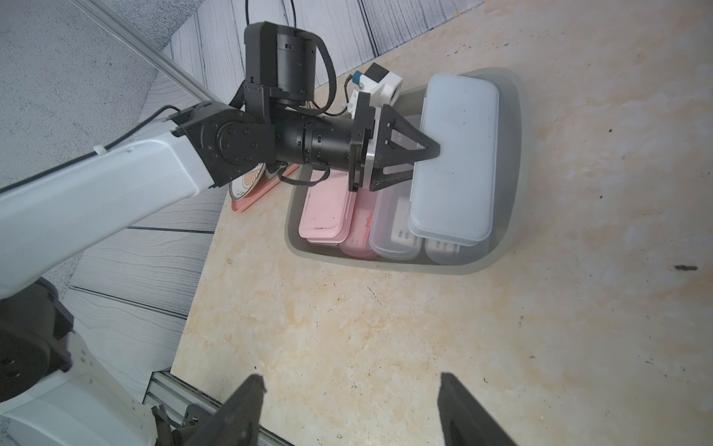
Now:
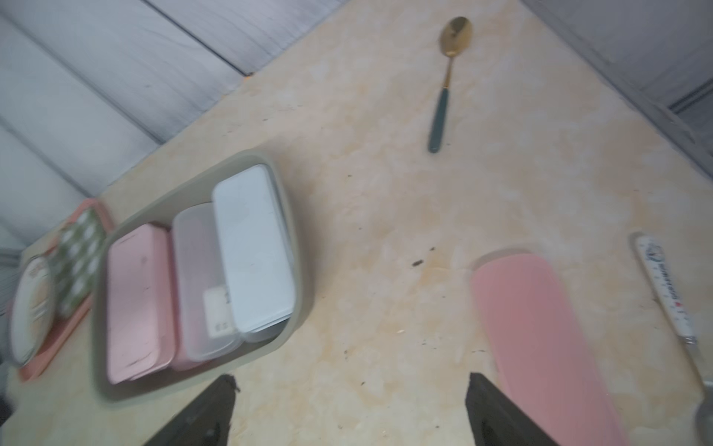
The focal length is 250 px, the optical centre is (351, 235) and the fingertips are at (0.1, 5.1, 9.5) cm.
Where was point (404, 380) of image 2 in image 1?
[595, 383]
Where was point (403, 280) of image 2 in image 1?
[647, 278]
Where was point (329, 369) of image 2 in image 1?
[494, 324]
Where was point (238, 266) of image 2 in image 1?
[435, 167]
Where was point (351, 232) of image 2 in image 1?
[584, 197]
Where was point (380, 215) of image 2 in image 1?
[643, 190]
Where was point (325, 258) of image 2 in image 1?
[531, 212]
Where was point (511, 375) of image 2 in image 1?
out of view
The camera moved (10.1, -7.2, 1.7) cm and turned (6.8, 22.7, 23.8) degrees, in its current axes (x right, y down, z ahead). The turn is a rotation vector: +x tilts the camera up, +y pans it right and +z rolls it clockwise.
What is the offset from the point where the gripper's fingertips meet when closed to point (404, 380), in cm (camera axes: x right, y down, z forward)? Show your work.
In image 1: (595, 383)
Lens distortion: small
Corrected for the turn = (595, 383) rotated by (-6.8, -22.7, -23.8) degrees = (490, 307)
Shift in x = 490 − 404 = 86 px
Pixels from centre = 490 − 351 = 139 px
Depth = (focal length × move right − pixels from centre × move ahead) / shift = (250 × 10.1 − 139 × 1.7) / 86 = (2525 − 236.3) / 86 = 2288.7 / 86 = 26.6 cm
Right of the camera ≈ 5.6 cm
Down from the camera ≈ 14.3 cm
Offset = (right, down, depth) − fingertips = (5.6, 14.3, 26.6) − (0.1, 5.1, 9.5) = (5.5, 9.2, 17.1) cm
Would closing now pinch that exact spot? no
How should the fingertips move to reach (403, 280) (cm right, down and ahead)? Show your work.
In image 1: (647, 278)
Lens distortion: small
Corrected for the turn = (647, 278) rotated by (-6.8, -22.7, -23.8) degrees = (480, 219)
Shift in x = 480 − 403 = 77 px
Pixels from centre = 480 − 351 = 129 px
Depth = (focal length × move right − pixels from centre × move ahead) / shift = (250 × 10.1 − 129 × 1.7) / 77 = (2525 − 219.3) / 77 = 2305.7 / 77 = 29.9 cm
Right of the camera ≈ 6.1 cm
Down from the camera ≈ 4.9 cm
Offset = (right, down, depth) − fingertips = (6.1, 4.9, 29.9) − (0.1, 5.1, 9.5) = (6.0, -0.2, 20.4) cm
Would closing now pinch that exact spot? no
